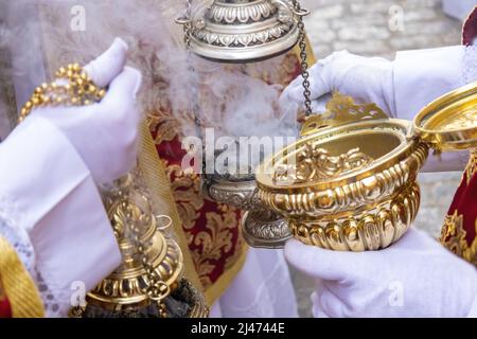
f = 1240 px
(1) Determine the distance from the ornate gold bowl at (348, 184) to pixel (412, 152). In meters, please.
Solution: 0.083 m
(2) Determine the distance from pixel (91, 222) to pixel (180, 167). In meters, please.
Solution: 0.563 m
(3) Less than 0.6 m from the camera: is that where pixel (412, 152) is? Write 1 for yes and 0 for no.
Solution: 0
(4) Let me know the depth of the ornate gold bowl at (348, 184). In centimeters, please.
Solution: 119.8 cm
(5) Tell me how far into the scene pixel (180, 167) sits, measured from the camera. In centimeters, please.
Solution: 175.0 cm
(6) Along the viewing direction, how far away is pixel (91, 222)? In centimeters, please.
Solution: 119.2 cm
